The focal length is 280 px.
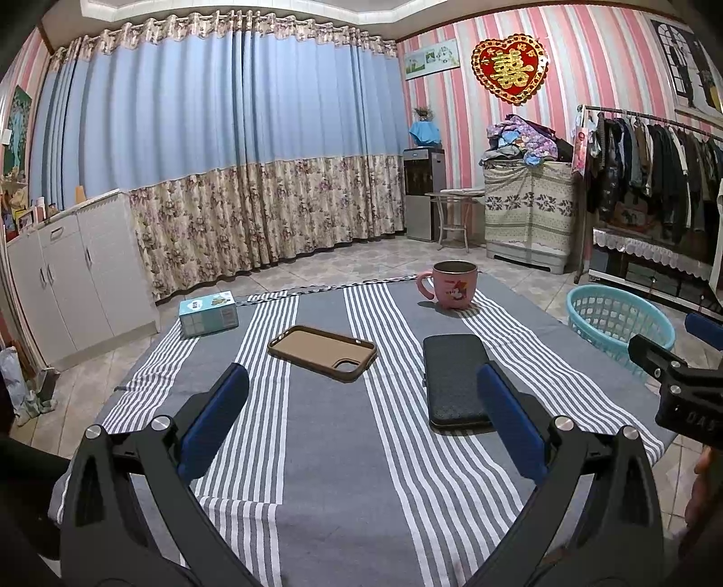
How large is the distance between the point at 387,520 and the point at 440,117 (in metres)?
3.341

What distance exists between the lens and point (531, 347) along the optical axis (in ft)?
1.087

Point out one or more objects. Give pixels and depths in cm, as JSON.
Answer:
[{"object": "teal tissue box", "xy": [208, 314], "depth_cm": 42.9}, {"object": "black case", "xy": [454, 379], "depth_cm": 27.6}, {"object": "pink mug", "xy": [452, 285], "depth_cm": 43.8}, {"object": "striped tablecloth", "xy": [326, 452], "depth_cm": 21.0}, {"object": "empty brown phone case", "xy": [323, 352], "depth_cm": 35.8}]

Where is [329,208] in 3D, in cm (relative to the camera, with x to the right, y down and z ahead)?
(-32.5, -79.0, 272.4)

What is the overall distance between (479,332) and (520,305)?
132mm

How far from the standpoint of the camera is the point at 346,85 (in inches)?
93.72

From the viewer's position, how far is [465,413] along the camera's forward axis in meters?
0.228

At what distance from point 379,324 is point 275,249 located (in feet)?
7.357

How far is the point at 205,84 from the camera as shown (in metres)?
1.602

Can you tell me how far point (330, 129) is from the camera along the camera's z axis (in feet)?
8.064

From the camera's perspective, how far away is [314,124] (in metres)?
2.344

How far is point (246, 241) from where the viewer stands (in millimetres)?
2275

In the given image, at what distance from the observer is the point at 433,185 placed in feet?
9.051

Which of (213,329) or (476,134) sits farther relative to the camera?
(476,134)

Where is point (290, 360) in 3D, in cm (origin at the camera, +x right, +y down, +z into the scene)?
(-9.3, 9.6, 34.8)

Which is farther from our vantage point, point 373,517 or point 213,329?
point 213,329

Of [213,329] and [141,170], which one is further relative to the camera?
[141,170]

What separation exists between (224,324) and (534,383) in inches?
18.92
